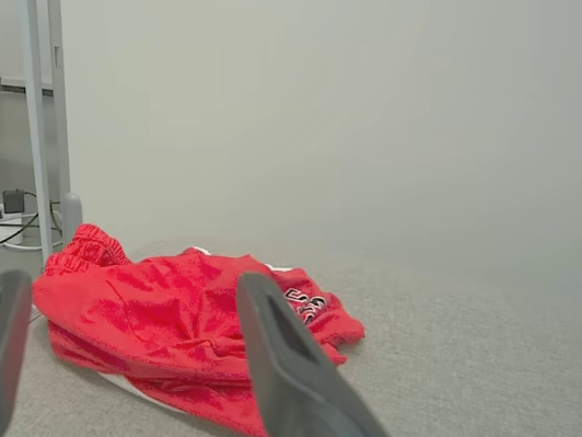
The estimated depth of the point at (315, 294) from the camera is 39.5 cm.
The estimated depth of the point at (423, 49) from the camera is 74.0 cm.
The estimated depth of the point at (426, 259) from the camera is 82.6 cm.
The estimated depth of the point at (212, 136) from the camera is 85.2 cm.
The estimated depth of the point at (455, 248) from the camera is 81.3 cm.
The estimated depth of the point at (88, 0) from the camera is 82.9 cm.
